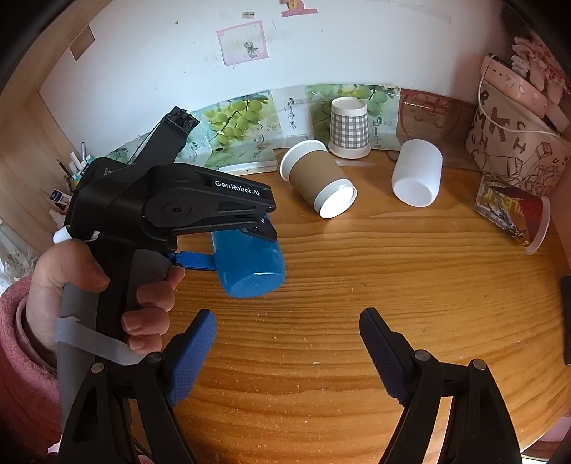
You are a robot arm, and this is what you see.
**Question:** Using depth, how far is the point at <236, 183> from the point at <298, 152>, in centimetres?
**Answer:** Measured point to point, the point at <236, 183> and the point at <298, 152> are 14.5 cm apart.

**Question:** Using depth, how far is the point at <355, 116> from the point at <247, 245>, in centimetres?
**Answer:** Measured point to point, the point at <355, 116> and the point at <247, 245> are 23.1 cm apart.

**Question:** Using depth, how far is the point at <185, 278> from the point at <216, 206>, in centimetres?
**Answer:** Measured point to point, the point at <185, 278> and the point at <216, 206> are 17.9 cm apart.

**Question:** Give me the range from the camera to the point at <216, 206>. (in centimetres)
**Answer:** Measured from the camera, the point at <216, 206> is 12.2 cm away.

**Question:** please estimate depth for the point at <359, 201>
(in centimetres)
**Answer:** Looking through the camera, the point at <359, 201> is about 27.3 cm away.

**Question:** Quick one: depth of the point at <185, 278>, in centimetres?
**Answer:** The range from the camera to the point at <185, 278> is 26.3 cm.

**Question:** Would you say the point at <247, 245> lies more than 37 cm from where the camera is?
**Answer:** No.

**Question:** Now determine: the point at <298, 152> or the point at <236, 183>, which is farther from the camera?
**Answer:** Of the point at <298, 152> and the point at <236, 183>, the more distant from the viewpoint is the point at <298, 152>.

